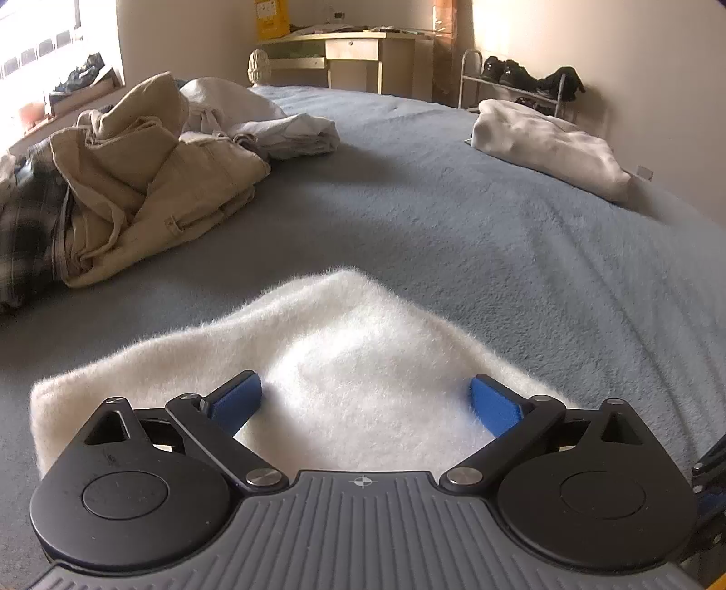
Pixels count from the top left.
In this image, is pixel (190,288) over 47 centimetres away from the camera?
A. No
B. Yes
A. No
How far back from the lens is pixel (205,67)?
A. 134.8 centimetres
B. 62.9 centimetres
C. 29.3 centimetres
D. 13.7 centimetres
A. 134.8 centimetres
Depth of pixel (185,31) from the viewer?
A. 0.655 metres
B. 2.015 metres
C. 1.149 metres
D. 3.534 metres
C. 1.149 metres
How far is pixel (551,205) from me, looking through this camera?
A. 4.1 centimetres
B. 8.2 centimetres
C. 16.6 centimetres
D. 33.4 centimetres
D. 33.4 centimetres
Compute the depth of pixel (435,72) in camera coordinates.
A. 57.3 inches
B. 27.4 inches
A. 57.3 inches
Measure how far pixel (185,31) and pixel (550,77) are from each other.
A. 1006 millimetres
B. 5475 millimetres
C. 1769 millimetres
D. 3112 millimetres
C. 1769 millimetres
